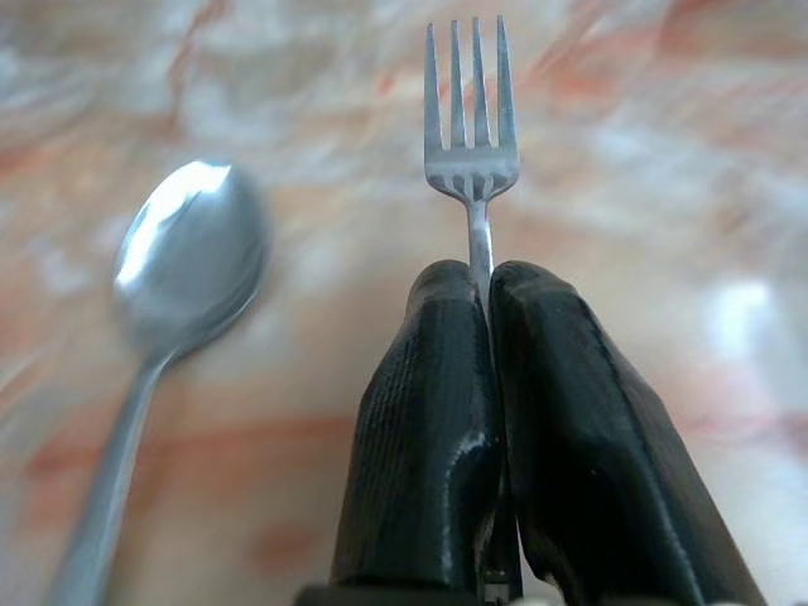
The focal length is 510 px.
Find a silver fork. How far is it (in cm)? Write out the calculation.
Location: (472, 176)
Edges: (424, 167), (518, 167)
Apparent size = 518 - 424 = 94 px
Actual size ≈ 2.3 cm
Depth = focal length · actual size / apparent size = 510 · 2.3 / 94 = 12.5 cm
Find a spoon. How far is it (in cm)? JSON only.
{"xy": [190, 213], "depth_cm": 16.6}
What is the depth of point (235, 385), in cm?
12.3
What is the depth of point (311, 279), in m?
0.145
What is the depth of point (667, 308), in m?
0.138
